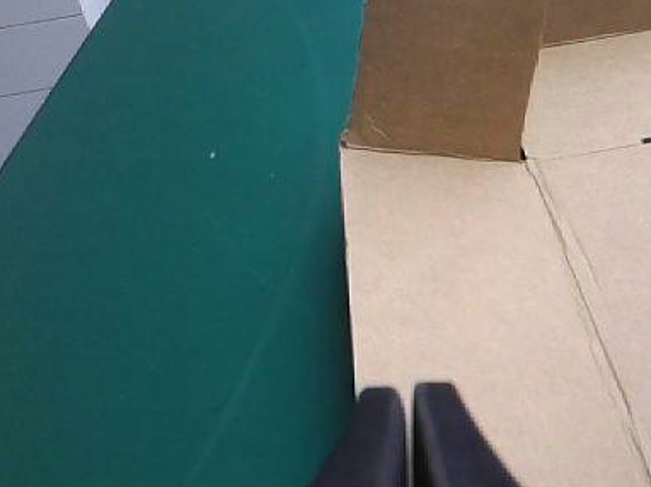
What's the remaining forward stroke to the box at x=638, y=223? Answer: 0.262 m
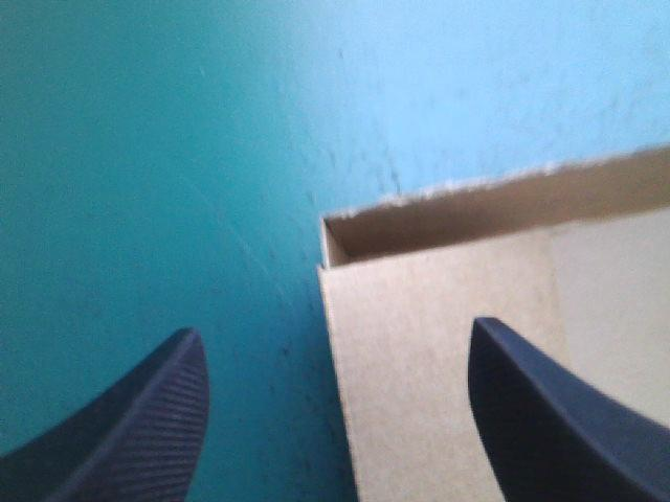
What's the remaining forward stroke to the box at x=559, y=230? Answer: 0.153 m
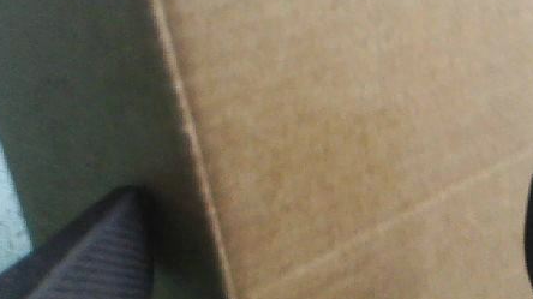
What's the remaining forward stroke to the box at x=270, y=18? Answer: 0.006 m
